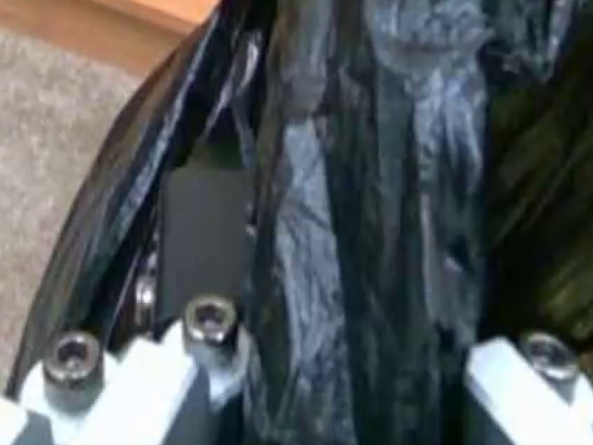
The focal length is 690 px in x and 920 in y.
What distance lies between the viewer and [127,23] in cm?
58.2

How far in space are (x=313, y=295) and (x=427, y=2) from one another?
0.106 ft

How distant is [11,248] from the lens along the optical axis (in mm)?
476

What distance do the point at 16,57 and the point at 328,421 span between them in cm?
57.0

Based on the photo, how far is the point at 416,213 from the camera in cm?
8.9

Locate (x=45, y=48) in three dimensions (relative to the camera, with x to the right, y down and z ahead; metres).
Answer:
(-0.230, -0.119, 0.598)

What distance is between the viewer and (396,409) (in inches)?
3.59

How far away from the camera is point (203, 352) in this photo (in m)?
0.10

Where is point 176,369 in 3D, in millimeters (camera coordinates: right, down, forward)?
(-16, 15, 92)

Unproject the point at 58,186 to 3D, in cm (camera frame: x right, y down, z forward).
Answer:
(-18.7, -2.1, 51.8)

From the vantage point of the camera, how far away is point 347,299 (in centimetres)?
9.3

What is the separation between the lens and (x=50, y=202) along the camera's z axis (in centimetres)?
50.8

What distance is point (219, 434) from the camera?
0.10 m

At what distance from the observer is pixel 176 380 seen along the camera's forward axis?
0.296ft
